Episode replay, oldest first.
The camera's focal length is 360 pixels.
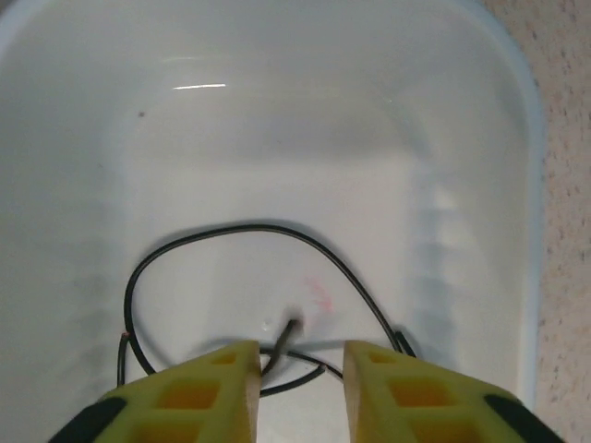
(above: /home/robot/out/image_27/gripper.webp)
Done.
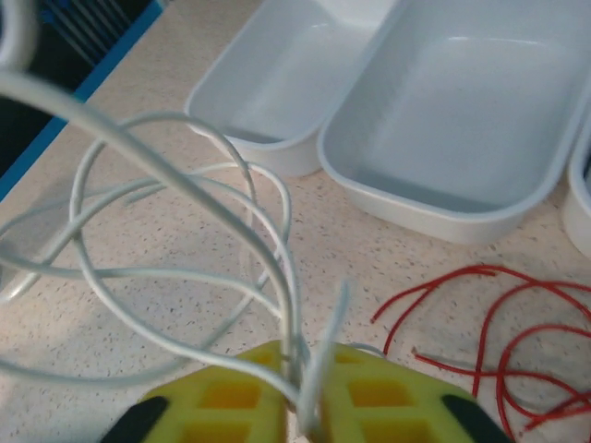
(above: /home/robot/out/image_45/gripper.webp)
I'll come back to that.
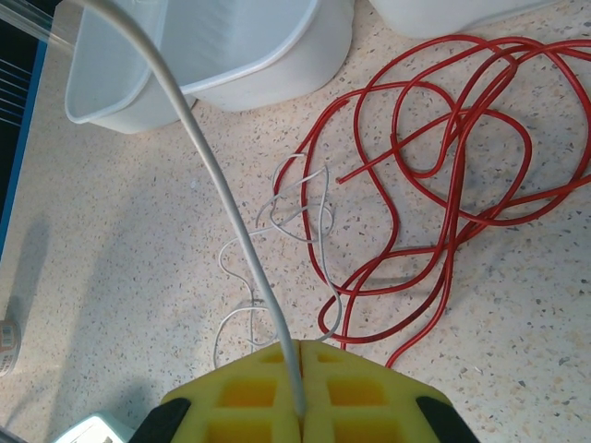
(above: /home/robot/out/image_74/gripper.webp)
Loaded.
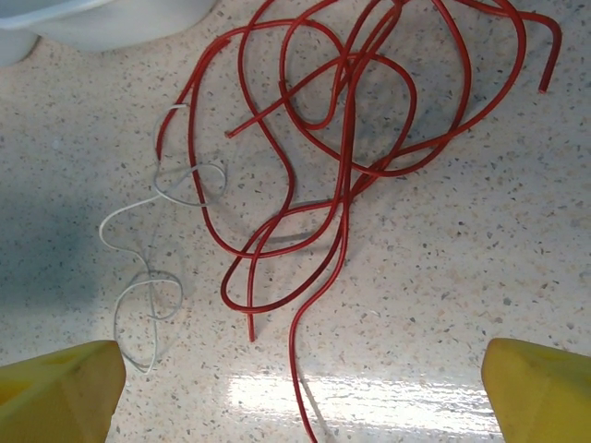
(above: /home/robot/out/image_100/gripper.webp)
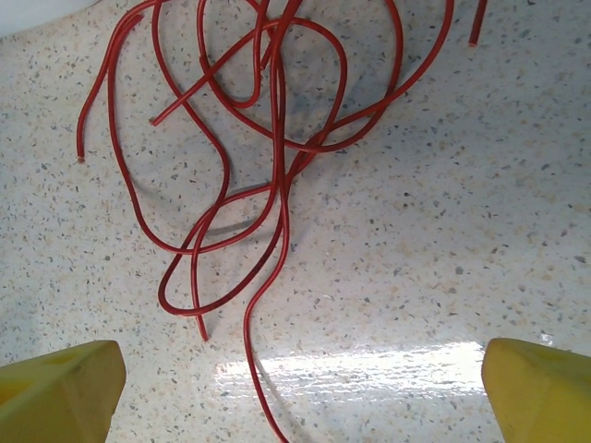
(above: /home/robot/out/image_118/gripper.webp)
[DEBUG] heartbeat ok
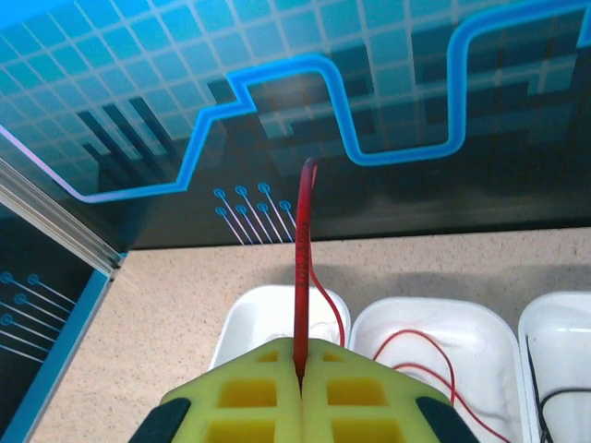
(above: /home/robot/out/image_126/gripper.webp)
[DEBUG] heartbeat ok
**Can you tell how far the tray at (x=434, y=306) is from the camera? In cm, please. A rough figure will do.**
40cm.

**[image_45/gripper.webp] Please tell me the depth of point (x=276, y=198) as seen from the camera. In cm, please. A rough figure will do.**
35cm.

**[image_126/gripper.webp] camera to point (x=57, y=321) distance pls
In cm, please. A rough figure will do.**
65cm.

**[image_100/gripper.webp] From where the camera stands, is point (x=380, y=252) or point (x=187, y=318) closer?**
Point (x=380, y=252).

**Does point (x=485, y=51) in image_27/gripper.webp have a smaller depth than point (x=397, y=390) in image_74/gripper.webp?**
No.

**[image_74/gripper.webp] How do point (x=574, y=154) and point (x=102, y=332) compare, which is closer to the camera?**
Point (x=574, y=154).

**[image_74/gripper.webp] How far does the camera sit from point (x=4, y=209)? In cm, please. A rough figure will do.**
64cm.

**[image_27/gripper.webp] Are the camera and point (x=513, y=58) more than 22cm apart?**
No.

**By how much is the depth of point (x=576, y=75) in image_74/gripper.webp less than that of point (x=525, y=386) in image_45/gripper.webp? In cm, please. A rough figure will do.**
3cm.

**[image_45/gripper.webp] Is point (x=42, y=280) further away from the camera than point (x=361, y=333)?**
Yes.

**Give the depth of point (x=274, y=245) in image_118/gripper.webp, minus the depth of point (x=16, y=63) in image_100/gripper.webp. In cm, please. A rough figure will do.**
-12cm.

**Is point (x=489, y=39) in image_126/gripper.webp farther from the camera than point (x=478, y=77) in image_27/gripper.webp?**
Yes.

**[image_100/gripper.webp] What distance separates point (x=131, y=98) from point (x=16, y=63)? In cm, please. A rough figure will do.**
13cm.

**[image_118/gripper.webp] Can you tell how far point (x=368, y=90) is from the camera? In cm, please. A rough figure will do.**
18cm.

